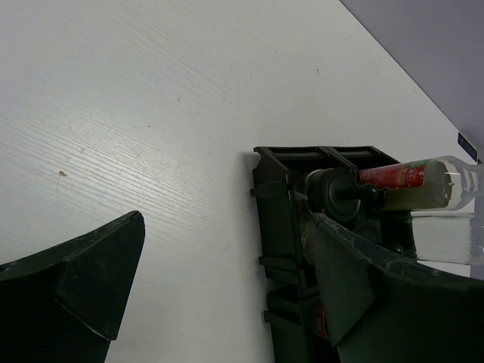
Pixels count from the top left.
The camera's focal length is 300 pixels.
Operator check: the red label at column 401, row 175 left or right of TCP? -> Right
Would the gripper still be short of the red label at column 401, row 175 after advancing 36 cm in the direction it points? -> Nope
